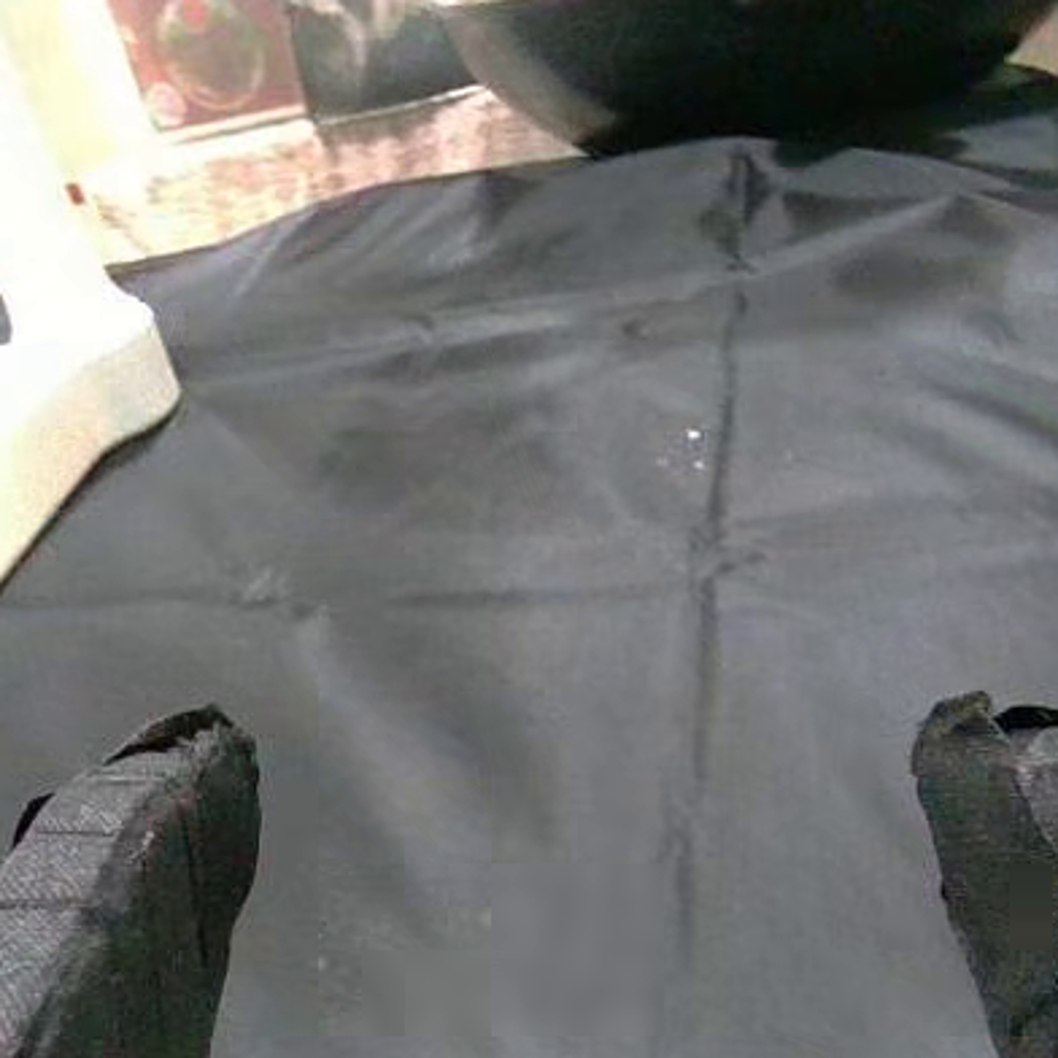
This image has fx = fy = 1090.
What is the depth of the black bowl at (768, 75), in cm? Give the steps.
True size ≈ 23.8 cm
Opposite edges: (479, 75), (981, 75)
Size in the image = 981 - 479 = 502 px
Depth = focal length · true size / size in the image = 1090 · 23.8 / 502 = 51.7 cm
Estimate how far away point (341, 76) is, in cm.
82.7
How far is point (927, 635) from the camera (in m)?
0.225
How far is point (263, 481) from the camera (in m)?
0.352
